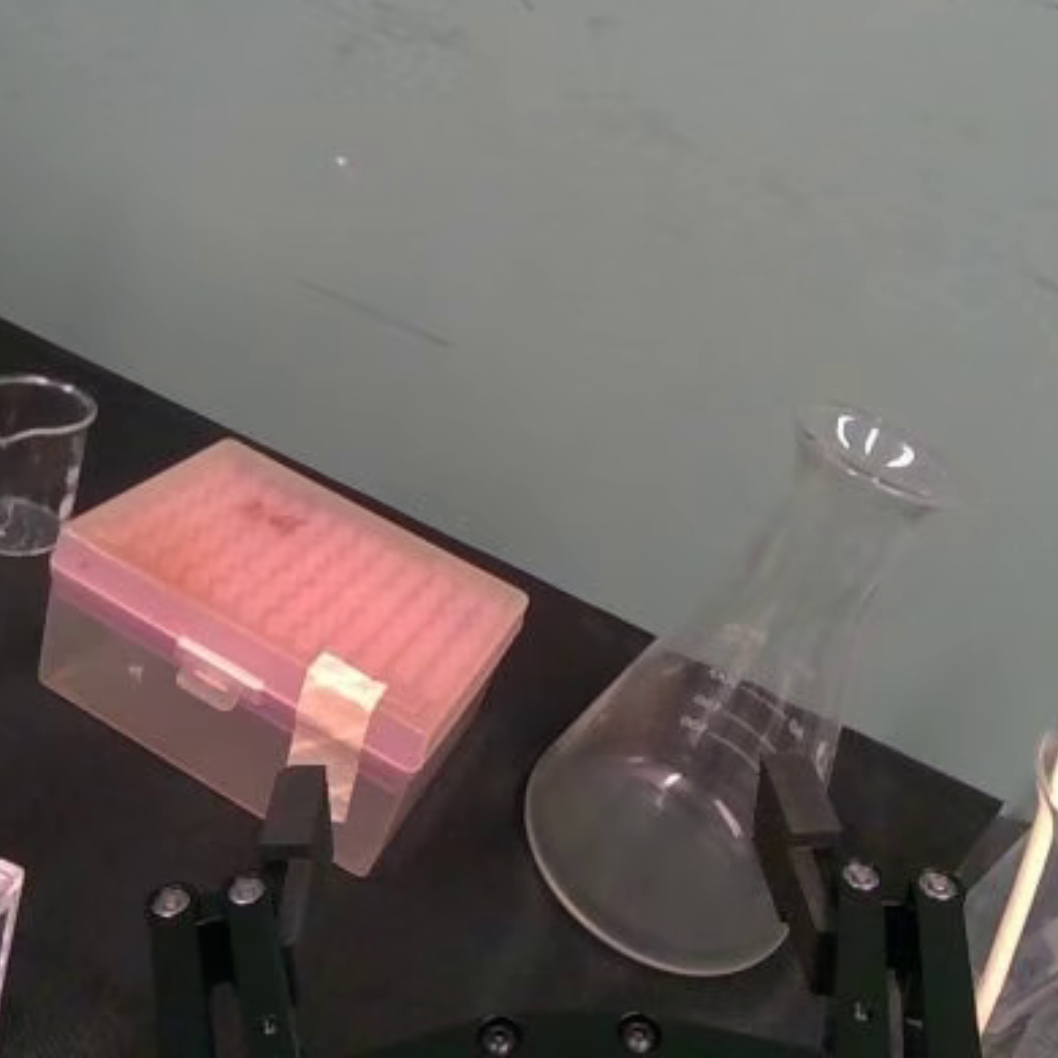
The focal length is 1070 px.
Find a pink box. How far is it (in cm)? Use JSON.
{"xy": [202, 595], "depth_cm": 28.6}
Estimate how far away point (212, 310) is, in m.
0.761
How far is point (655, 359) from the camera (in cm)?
66.9
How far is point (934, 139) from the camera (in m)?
0.581
